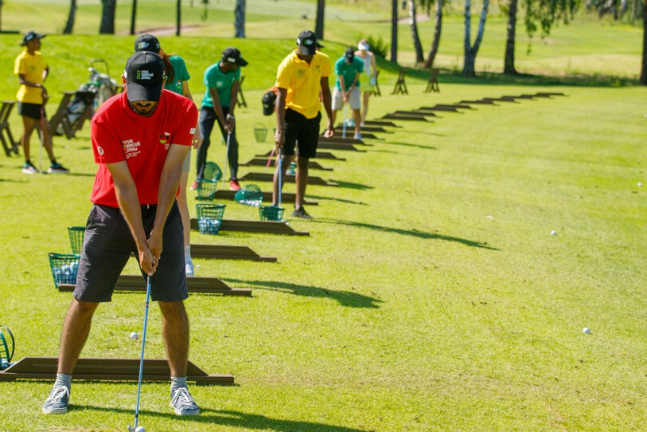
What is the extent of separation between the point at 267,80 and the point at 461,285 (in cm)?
3533

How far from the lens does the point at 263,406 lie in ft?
24.0

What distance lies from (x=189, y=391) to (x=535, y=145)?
69.3 ft

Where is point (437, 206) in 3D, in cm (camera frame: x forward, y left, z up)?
(1712, -190, 17)

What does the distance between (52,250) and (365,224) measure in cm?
461

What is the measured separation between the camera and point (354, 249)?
13.0 meters

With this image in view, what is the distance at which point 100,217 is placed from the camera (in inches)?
267

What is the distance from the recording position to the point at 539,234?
15.2m

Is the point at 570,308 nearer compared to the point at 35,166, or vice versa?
the point at 570,308

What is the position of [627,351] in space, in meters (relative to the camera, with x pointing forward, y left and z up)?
(9.40, -2.79, -1.24)

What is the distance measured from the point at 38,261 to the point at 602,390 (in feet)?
21.0

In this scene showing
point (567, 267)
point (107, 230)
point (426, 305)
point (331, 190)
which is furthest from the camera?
point (331, 190)

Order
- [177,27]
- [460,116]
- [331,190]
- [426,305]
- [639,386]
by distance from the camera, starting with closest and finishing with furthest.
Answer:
[639,386] → [426,305] → [331,190] → [460,116] → [177,27]

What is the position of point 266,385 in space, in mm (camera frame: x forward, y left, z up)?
(7763, 429, -1268)

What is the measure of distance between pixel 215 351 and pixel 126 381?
3.54 ft

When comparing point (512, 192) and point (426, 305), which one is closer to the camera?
point (426, 305)

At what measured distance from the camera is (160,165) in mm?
6784

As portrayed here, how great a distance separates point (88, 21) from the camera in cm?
8002

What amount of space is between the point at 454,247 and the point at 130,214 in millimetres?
7713

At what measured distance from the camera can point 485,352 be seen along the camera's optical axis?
8975 mm

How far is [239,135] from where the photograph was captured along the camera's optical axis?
25.8 metres

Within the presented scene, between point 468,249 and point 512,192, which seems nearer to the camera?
point 468,249

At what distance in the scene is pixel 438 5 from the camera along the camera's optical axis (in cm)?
6154
